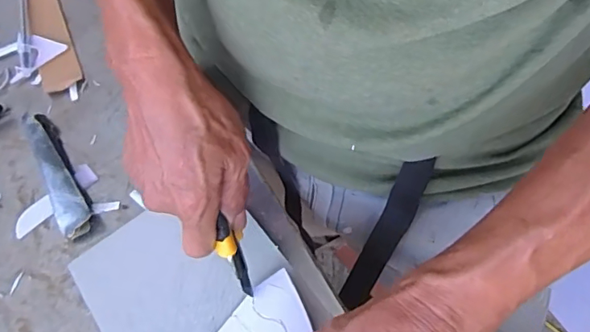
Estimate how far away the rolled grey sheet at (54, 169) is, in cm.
44.6
